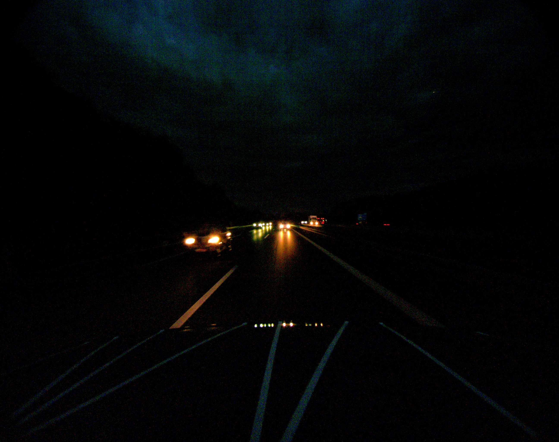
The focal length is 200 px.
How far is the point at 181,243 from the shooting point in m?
17.1

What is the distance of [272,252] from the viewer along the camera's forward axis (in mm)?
10418

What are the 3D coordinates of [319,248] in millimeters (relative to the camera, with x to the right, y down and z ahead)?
(2277, 1476, 11390)

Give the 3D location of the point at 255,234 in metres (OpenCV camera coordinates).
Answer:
(-3.28, 1.47, 25.19)

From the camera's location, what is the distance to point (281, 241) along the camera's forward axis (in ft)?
52.2

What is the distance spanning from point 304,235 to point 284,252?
11.4 metres

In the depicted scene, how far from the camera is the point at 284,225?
39.6 meters

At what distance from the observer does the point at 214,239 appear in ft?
28.9

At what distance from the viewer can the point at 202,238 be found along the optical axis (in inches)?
350

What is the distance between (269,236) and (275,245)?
760cm

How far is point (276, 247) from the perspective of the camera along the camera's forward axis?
1264cm

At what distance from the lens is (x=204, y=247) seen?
8.52 meters

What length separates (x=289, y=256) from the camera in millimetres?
9149

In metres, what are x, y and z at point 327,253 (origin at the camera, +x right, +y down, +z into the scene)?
(2.33, 1.50, 9.79)
